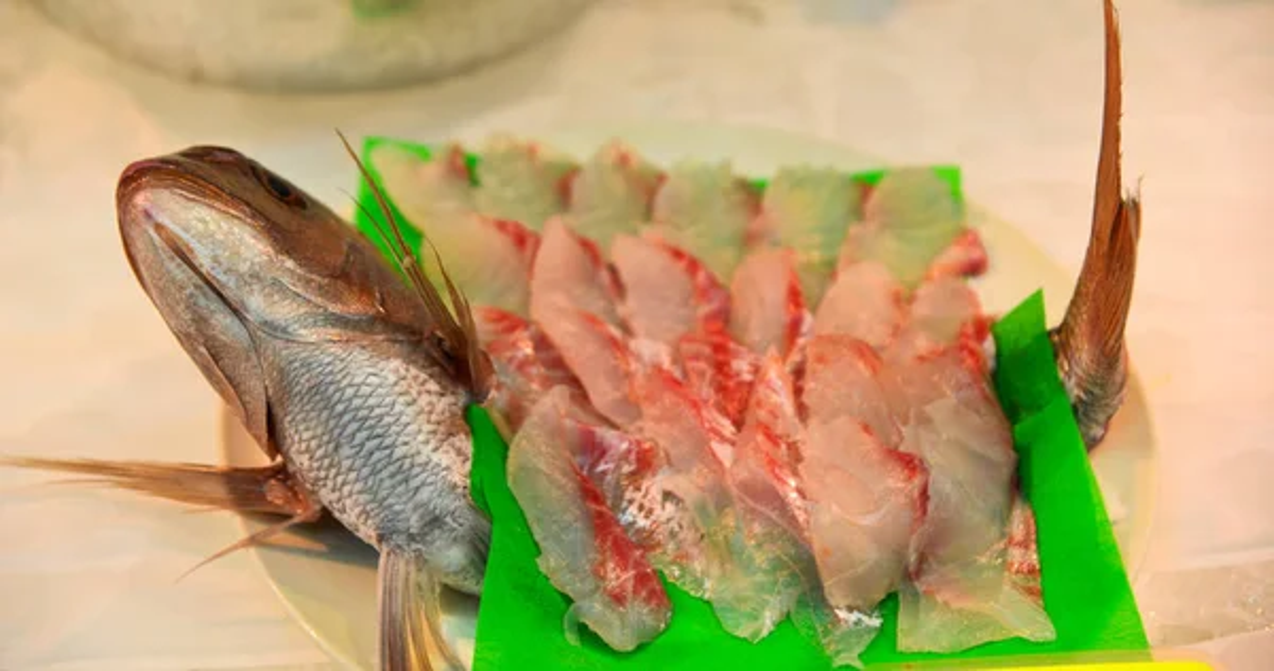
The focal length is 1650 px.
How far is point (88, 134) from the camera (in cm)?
53.2
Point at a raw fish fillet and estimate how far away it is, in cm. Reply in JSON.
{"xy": [962, 514], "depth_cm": 38.9}
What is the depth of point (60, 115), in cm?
53.5
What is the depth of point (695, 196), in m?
0.479
